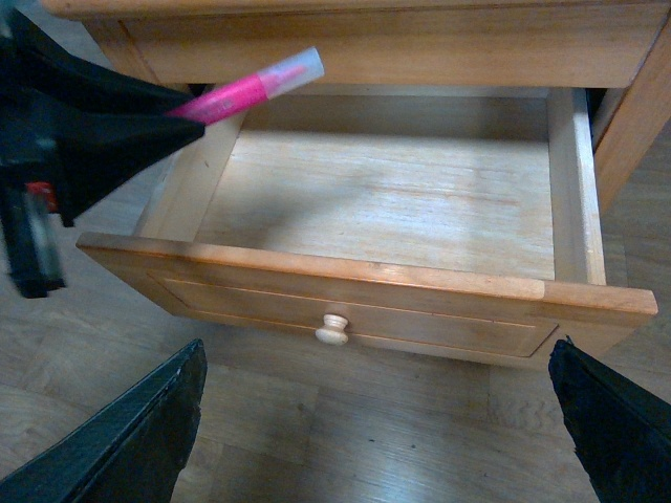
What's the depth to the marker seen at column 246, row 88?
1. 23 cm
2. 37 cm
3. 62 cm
1. 23 cm
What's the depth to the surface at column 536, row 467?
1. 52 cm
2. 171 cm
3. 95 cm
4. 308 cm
1. 52 cm
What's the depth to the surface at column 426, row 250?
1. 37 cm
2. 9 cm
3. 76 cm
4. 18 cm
1. 37 cm
